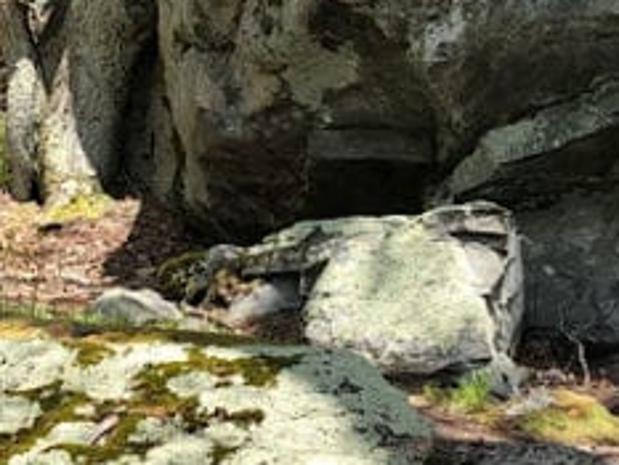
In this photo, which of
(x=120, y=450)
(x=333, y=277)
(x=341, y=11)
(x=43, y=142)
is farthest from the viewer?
(x=43, y=142)

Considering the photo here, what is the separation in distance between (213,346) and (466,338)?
5.54ft

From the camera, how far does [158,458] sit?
3796mm

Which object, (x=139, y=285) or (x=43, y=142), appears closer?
(x=139, y=285)

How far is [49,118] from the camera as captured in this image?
11981 mm

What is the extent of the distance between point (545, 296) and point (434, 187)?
1666 mm

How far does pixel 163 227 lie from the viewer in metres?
10.7

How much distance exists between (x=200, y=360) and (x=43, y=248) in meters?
6.36

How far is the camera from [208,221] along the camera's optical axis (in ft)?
32.7

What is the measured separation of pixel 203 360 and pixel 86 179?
297 inches

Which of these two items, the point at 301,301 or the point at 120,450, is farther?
the point at 301,301

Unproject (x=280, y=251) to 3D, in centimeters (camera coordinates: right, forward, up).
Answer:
(-22, 718, -13)

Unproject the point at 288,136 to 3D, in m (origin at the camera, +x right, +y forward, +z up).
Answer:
(-0.20, 8.75, 0.79)

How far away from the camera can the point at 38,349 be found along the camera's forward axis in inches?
178

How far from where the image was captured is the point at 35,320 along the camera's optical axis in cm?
500

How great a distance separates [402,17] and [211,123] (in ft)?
7.38

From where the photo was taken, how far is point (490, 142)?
7.58 metres

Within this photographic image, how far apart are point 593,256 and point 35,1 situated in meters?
8.12

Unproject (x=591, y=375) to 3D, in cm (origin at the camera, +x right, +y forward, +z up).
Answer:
(155, 621, -81)

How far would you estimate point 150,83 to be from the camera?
39.7 ft

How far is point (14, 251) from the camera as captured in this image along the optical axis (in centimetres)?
1011

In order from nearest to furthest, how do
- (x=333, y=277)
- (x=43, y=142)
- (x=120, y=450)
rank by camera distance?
(x=120, y=450)
(x=333, y=277)
(x=43, y=142)
